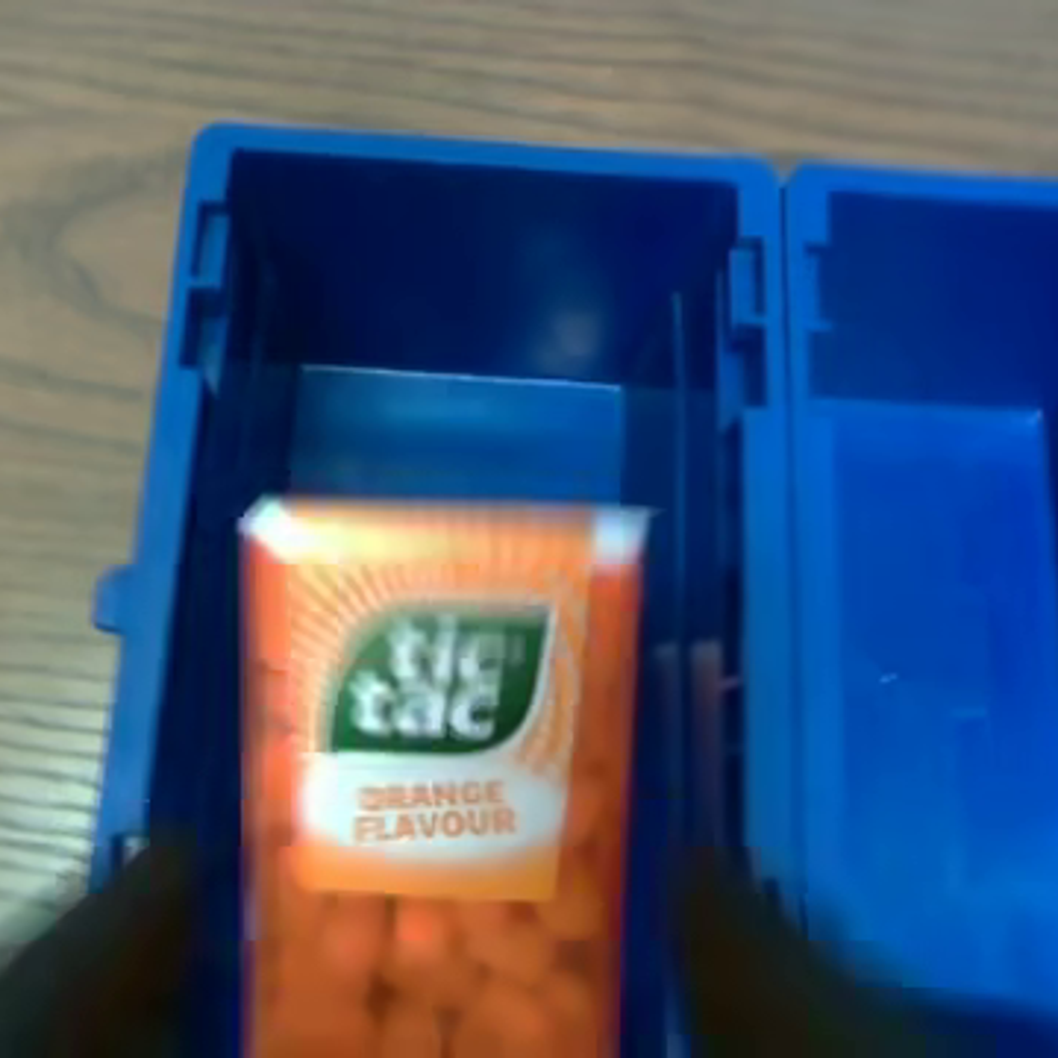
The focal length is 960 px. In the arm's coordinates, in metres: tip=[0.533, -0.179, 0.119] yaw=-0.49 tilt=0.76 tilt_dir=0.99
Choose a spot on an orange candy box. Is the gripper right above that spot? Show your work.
Orange candy box: at (433, 780)
Where the gripper would land: (414, 884)
Gap right in the image ~ 0.001 m
Gap up in the image ~ 0.009 m
Image right, in the arm's axes = (cos(yaw), sin(yaw)) = (cos(-0.49), sin(-0.49)) = (0.882, -0.471)
Image up, in the arm's axes = (-sin(yaw), cos(yaw)) = (0.471, 0.882)
Move = gap right * image right + gap up * image up = 0.001 * (0.882, -0.471) + 0.009 * (0.471, 0.882) = (0.005, 0.007) m
Target = tip + move = (0.533, -0.179) + (0.005, 0.007) = (0.538, -0.172) m
Length of the move = sqrt(0.005**2 + 0.007**2) = 0.009 m
Lined up (within 0.02 m)? 0.009 < 0.02, so yes
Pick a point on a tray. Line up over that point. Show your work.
Tray: at (762, 442)
Where the gripper would land: (414, 884)
Gap right in the image ~ 0.052 m
Gap up in the image ~ 0.063 m
Image right, in the arm's axes = (cos(yaw), sin(yaw)) = (cos(-0.49), sin(-0.49)) = (0.882, -0.471)
Image up, in the arm's axes = (-sin(yaw), cos(yaw)) = (0.471, 0.882)
Move = gap right * image right + gap up * image up = 0.052 * (0.882, -0.471) + 0.063 * (0.471, 0.882) = (0.076, 0.031) m
Target = tip + move = (0.533, -0.179) + (0.076, 0.031) = (0.609, -0.148) m
Length of the move = sqrt(0.076**2 + 0.031**2) = 0.082 m
Lined up to begin with (within 0.02 m)? 0.082 >= 0.02, so no
